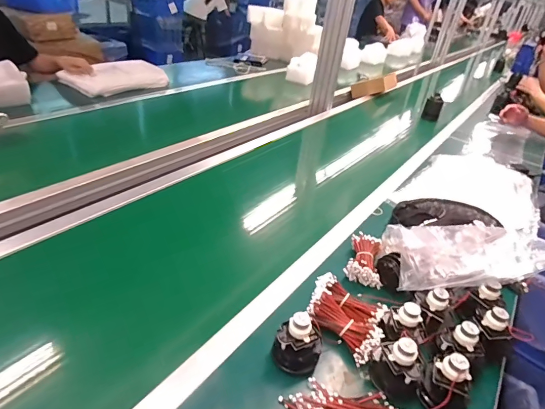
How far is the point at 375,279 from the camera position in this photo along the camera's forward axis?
2.276 ft

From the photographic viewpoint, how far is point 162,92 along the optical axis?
1.610m

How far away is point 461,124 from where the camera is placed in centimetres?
160.8

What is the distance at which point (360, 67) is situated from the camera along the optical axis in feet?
8.500

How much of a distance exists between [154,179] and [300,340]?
1137mm

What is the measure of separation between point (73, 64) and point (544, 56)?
259.3 cm

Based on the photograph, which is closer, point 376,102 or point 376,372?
point 376,372

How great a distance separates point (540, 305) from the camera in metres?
1.090

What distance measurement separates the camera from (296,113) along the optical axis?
1677mm

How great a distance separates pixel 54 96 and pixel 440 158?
4.680 ft

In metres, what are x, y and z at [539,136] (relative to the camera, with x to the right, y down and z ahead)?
(1.218, -0.310, 1.689)

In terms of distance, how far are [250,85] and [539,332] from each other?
1.985 metres

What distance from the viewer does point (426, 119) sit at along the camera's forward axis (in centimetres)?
173.9

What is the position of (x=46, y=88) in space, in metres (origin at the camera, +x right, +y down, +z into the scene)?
(-0.865, -0.442, 1.418)

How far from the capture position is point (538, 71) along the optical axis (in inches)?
91.16

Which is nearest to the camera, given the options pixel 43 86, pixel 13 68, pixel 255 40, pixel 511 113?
pixel 13 68

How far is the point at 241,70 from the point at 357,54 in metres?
1.078

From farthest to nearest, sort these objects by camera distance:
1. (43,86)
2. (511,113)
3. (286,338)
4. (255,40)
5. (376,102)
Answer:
(255,40), (376,102), (511,113), (43,86), (286,338)

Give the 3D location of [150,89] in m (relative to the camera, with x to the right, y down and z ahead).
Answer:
(-0.509, -0.478, 1.547)

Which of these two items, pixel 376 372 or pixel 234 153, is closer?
pixel 376 372

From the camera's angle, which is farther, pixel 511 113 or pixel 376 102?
pixel 376 102

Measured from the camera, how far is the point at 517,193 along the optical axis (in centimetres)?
100.8

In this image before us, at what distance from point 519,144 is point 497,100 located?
52.5 cm
